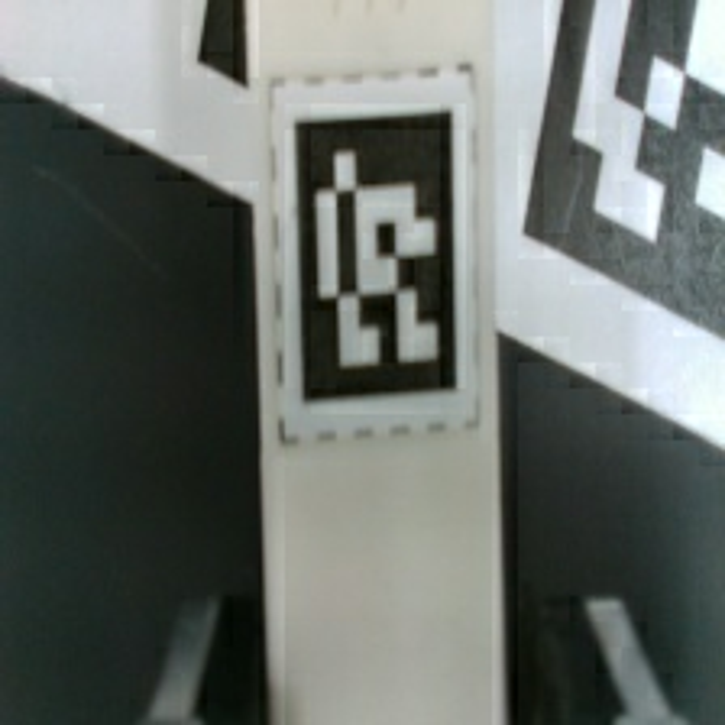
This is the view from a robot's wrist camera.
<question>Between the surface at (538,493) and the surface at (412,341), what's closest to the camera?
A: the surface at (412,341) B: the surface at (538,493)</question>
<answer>A</answer>
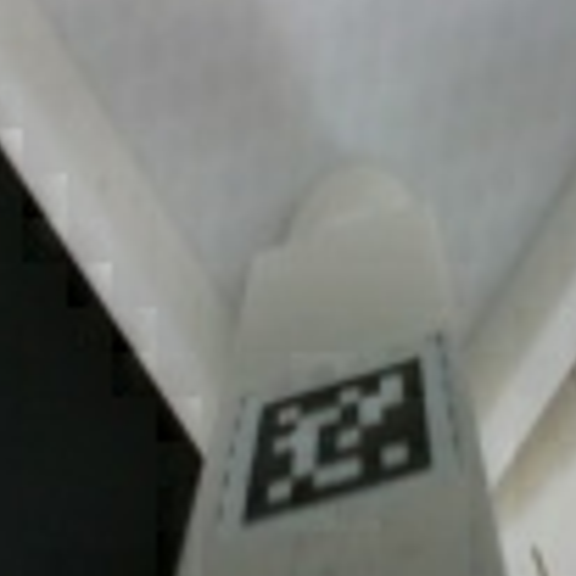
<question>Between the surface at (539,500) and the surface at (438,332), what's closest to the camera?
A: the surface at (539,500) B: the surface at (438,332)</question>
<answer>B</answer>
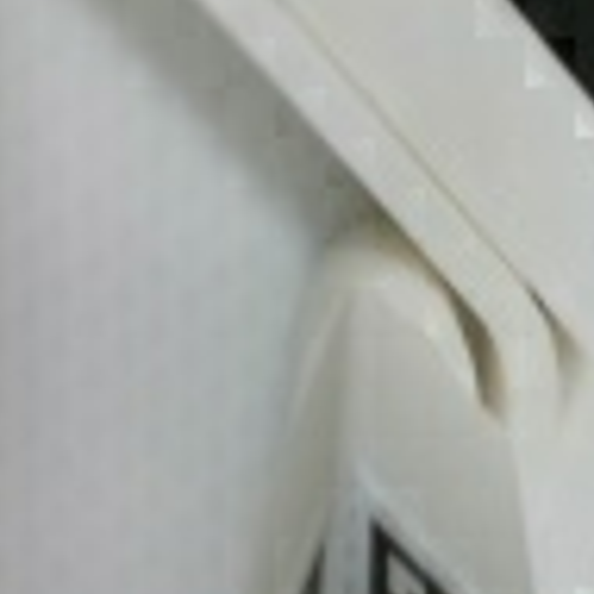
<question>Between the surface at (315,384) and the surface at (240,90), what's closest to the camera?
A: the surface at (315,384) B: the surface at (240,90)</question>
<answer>A</answer>
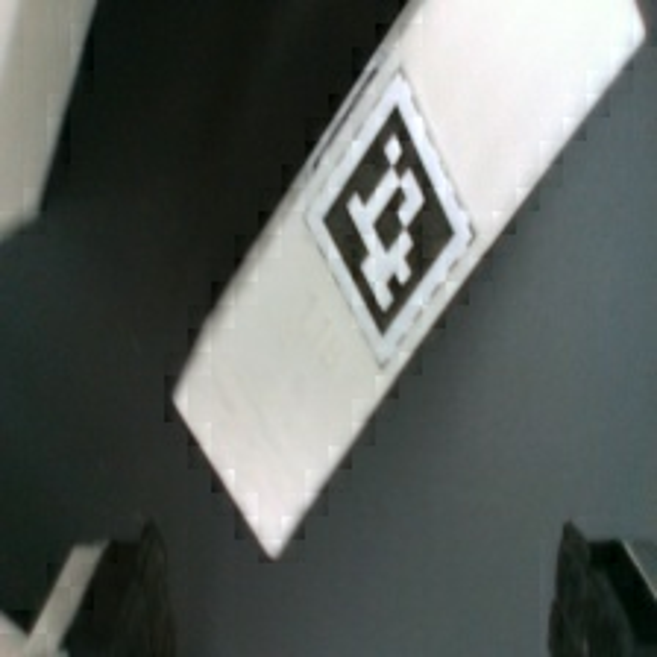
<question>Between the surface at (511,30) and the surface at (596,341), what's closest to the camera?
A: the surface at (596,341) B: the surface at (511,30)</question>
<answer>B</answer>
